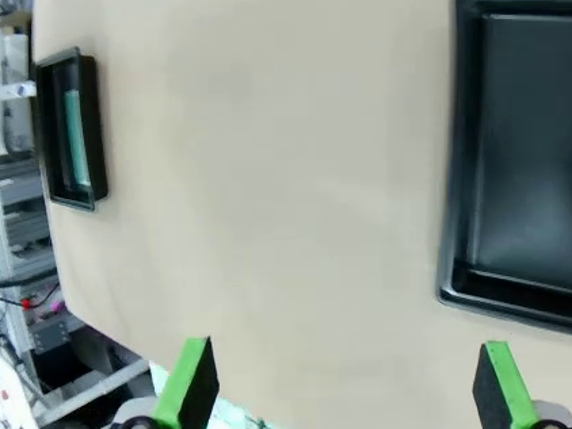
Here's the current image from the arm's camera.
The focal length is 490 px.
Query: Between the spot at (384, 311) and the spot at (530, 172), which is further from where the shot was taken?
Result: spot at (384, 311)
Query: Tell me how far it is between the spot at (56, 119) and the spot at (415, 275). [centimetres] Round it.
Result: 50
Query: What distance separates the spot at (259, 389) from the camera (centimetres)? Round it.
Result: 47
